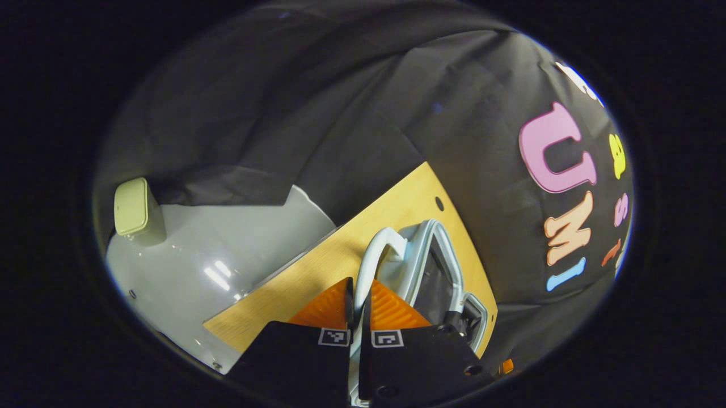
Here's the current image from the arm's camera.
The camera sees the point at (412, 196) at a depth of 17 in.
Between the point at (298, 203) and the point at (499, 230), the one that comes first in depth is the point at (499, 230).
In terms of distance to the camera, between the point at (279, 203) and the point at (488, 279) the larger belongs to the point at (279, 203).
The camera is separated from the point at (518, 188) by 18 in.
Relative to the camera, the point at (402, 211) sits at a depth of 15 in.
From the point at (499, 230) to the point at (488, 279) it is 14 in.
